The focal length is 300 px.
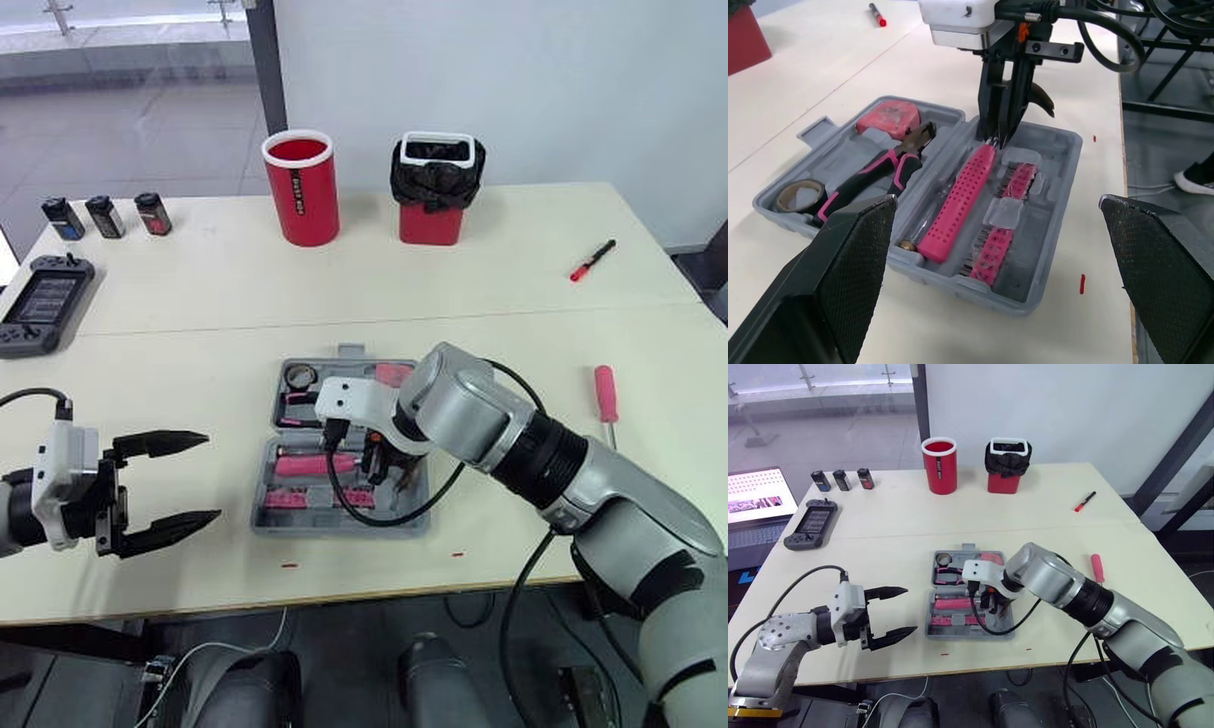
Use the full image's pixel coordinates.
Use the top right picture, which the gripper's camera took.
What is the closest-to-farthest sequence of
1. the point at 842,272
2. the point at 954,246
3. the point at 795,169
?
1. the point at 842,272
2. the point at 954,246
3. the point at 795,169

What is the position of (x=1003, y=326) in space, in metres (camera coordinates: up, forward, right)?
(-0.093, 0.191, 0.021)

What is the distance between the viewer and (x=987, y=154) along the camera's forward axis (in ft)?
0.902

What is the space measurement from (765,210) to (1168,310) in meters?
0.271

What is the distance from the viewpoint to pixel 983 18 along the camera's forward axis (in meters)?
0.157

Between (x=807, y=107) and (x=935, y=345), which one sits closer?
(x=935, y=345)

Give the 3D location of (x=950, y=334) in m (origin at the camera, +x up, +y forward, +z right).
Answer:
(-0.096, 0.186, -0.013)

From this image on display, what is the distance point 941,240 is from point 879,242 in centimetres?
13.2

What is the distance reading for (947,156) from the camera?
0.944 ft

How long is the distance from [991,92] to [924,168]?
0.297 feet

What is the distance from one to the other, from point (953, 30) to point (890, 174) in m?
0.153

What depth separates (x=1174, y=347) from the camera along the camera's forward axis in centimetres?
6.5

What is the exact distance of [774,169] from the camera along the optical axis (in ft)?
0.983

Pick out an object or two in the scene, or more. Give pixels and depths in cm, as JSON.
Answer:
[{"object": "tape roll", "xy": [798, 194], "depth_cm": 26.2}, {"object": "case", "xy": [1051, 228], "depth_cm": 22.9}]

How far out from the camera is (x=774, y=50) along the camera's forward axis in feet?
1.770

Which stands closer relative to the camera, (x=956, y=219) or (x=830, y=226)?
(x=830, y=226)

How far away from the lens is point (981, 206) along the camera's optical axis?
25.3cm

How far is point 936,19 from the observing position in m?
0.163
